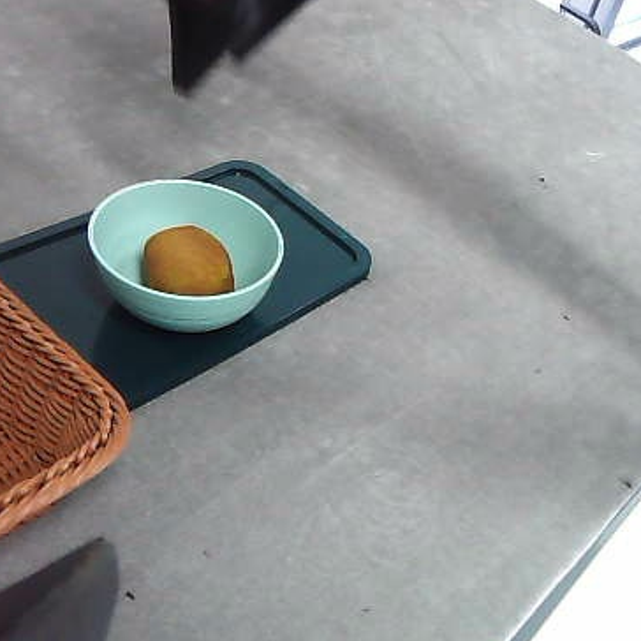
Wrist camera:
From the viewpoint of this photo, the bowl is 19.8 inches away.
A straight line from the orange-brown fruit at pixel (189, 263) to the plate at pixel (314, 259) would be 4.9 inches long.
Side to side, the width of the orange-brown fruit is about 2.2 inches.
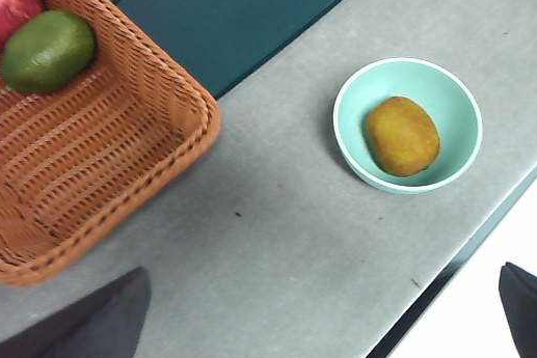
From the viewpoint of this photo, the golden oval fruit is 15.3 inches away.
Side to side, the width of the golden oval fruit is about 2.3 inches.
